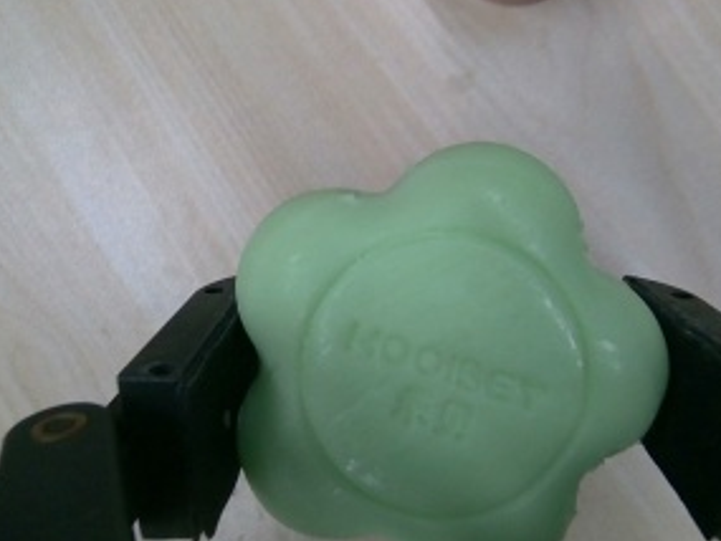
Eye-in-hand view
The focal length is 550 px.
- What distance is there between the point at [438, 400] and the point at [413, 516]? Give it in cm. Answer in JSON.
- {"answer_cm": 1.6}
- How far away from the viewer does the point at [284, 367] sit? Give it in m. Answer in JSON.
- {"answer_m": 0.075}
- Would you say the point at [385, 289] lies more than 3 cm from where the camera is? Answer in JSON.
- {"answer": true}
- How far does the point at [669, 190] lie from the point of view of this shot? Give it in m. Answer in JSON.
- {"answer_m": 0.147}
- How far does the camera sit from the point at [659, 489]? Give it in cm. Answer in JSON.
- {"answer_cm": 14.6}
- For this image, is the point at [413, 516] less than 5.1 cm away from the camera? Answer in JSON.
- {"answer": false}
